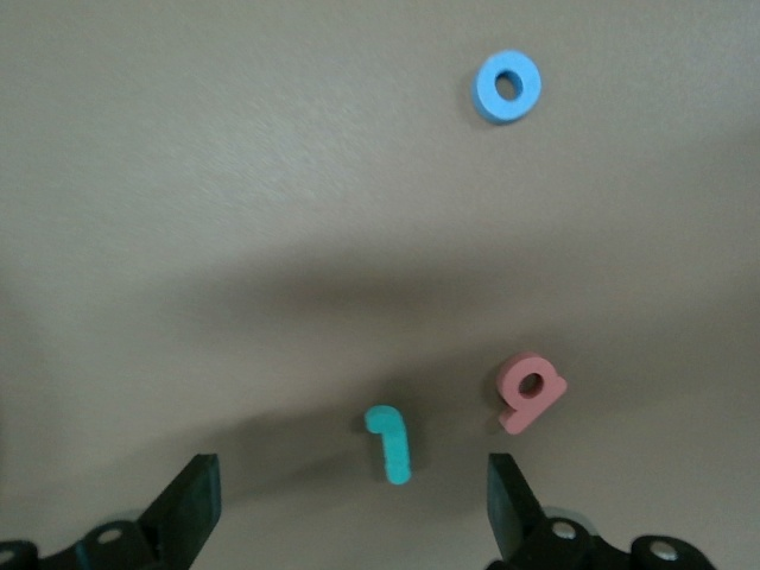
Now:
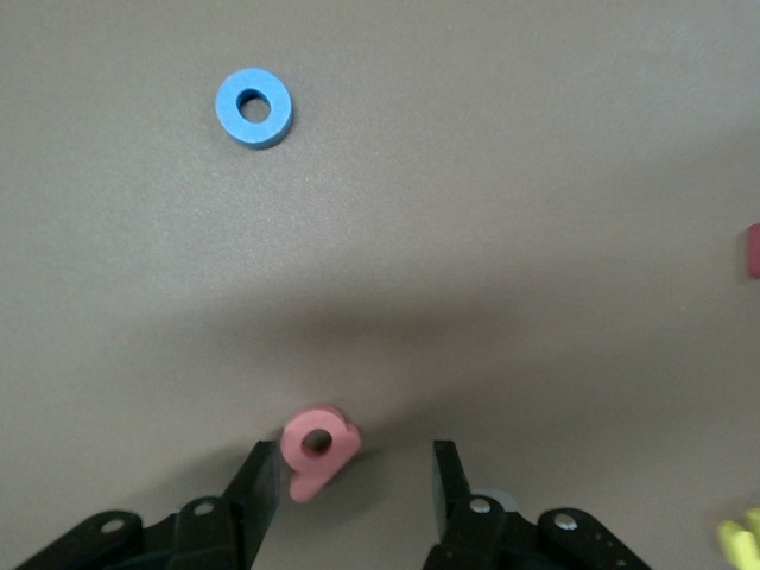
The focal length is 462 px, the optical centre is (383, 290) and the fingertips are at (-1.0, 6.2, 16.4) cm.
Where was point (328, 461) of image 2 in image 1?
[538, 402]
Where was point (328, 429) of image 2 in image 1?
[542, 374]
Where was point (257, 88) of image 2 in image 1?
[514, 70]
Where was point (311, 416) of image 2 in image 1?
[530, 361]
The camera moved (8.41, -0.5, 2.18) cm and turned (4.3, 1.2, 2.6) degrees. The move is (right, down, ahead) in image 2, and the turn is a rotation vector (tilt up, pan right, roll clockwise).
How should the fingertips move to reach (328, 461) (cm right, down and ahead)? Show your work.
Match in image 1: (538, 402)
Lens distortion: small
With the camera's turn undone = (538, 402) rotated by (-4.3, -1.2, -2.6) degrees = (536, 431)
Shift in x = 536 - 328 = 208 px
Pixels from centre = 536 - 383 = 153 px
Depth = (focal length * move right - pixels from centre * move ahead) / shift = (462 * 8.41 - 153 * 2.18) / 208 = (3885.42 - 333.54) / 208 = 3551.88 / 208 = 17.1 cm
Right of the camera = (x - centre x) * depth / focal length = (328 - 383) * 17.1 / 462 = -2.0 cm
Down from the camera = (y - centre y) * depth / focal length = (461 - 290) * 17.1 / 462 = 6.3 cm
Offset = (right, down, depth) - fingertips = (-2.0, 6.3, 17.1) - (-1.0, 6.2, 16.4) = (-1.0, 0.1, 0.7) cm
Between the fingers? maybe
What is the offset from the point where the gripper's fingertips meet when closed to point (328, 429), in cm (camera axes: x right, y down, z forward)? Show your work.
Match in image 1: (542, 374)
Lens distortion: small
With the camera's turn undone = (542, 374) rotated by (-4.3, -1.2, -2.6) degrees = (538, 402)
Shift in x = 538 - 328 = 210 px
Pixels from centre = 538 - 383 = 155 px
Depth = (focal length * move right - pixels from centre * move ahead) / shift = (462 * 8.41 - 155 * 2.18) / 210 = (3885.42 - 337.9) / 210 = 3547.52 / 210 = 16.9 cm
Right of the camera = (x - centre x) * depth / focal length = (328 - 383) * 16.9 / 462 = -2.0 cm
Down from the camera = (y - centre y) * depth / focal length = (429 - 290) * 16.9 / 462 = 5.1 cm
Offset = (right, down, depth) - fingertips = (-2.0, 5.1, 16.9) - (-1.0, 6.2, 16.4) = (-1.0, -1.1, 0.5) cm
Between the fingers? maybe
